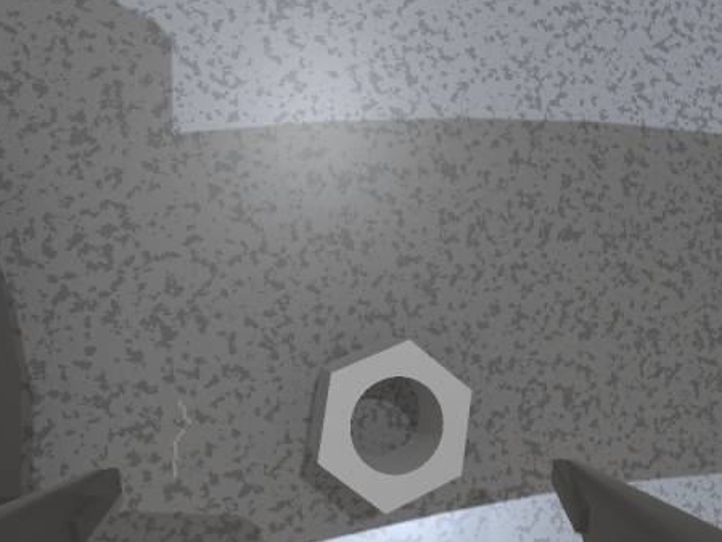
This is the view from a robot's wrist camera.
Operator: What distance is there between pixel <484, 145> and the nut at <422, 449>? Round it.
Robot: 8 centimeters
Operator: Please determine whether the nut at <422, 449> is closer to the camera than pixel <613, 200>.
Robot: yep
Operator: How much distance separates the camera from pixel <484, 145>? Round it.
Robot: 15 centimeters
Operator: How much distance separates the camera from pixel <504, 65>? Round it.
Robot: 15 centimeters
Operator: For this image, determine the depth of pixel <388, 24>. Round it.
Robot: 14 centimeters
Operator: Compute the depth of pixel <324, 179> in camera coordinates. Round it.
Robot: 14 centimeters
